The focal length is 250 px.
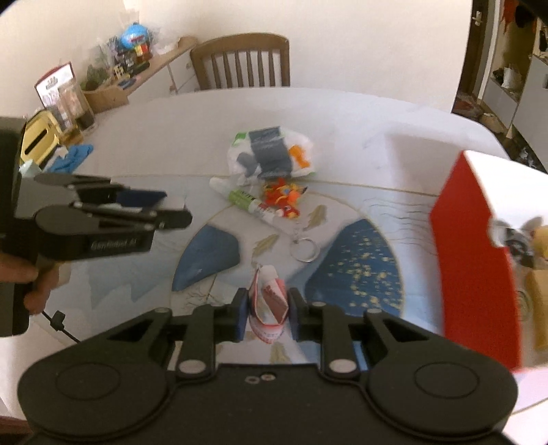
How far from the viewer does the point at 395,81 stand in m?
0.914

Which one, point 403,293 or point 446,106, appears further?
point 446,106

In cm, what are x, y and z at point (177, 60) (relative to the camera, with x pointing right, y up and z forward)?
(-36.0, 69.7, 80.1)

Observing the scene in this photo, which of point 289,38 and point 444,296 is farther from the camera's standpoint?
point 289,38

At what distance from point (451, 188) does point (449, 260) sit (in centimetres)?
7.3

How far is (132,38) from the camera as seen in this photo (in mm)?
750

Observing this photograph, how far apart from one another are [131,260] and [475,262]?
14.39 inches

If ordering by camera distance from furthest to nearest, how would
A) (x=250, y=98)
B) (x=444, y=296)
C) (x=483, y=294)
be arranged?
(x=250, y=98), (x=444, y=296), (x=483, y=294)

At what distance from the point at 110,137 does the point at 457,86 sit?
1.391 m

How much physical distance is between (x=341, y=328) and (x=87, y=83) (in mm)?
1035

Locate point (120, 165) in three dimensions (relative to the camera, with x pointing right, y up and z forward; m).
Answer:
(-0.277, 0.133, 0.414)

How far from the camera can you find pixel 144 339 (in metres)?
0.066

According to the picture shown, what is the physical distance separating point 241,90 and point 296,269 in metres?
0.436

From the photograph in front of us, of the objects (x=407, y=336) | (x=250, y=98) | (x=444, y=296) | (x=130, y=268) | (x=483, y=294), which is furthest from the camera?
(x=250, y=98)

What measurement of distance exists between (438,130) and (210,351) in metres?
0.493

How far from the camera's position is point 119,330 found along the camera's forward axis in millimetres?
70

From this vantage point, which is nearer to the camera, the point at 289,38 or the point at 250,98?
the point at 250,98

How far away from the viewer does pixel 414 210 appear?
27.8 cm

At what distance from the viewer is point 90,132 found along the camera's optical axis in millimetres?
535

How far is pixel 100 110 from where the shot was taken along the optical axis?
613mm

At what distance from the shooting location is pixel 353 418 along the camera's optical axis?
0.040 metres

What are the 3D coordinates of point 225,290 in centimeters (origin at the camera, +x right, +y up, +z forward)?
(-4.3, -5.4, 25.0)

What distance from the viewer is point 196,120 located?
44.3cm
